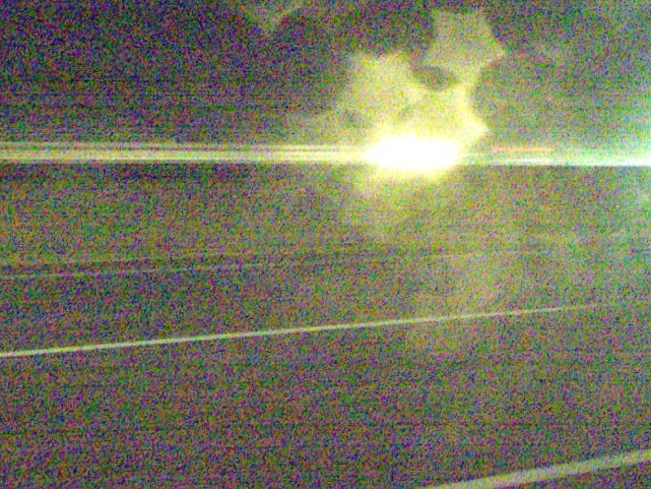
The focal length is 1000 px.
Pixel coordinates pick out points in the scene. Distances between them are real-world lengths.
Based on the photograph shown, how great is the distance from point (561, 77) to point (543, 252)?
1519 inches

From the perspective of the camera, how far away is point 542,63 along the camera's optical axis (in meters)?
48.0

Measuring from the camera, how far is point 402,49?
4524 centimetres

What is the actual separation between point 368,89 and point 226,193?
3299 centimetres

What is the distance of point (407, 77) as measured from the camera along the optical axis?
4680 cm

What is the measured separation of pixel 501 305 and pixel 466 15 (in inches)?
1563

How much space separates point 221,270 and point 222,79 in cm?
3382

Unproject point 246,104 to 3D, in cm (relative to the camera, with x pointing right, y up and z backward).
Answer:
(-303, 539, -4100)

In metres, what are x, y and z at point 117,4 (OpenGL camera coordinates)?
(-8.21, 9.37, -42.42)

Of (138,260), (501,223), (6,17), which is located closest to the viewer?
(138,260)

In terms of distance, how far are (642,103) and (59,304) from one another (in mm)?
43711

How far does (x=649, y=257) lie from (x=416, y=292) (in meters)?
3.70

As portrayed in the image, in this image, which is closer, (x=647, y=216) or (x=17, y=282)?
(x=17, y=282)

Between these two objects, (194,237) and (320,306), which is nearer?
(320,306)

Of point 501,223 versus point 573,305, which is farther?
point 501,223

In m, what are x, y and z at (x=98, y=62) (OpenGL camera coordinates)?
(-8.52, 6.78, -40.64)

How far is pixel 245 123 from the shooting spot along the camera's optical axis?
41.2 meters

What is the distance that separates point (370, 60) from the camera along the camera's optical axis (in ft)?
152

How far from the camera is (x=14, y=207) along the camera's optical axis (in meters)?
12.4

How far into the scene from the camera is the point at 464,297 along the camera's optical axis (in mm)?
8980

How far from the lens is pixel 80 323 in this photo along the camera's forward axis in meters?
8.22

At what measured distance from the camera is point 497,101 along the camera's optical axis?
47.4 m

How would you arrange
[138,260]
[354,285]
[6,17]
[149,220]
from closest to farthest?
[354,285], [138,260], [149,220], [6,17]
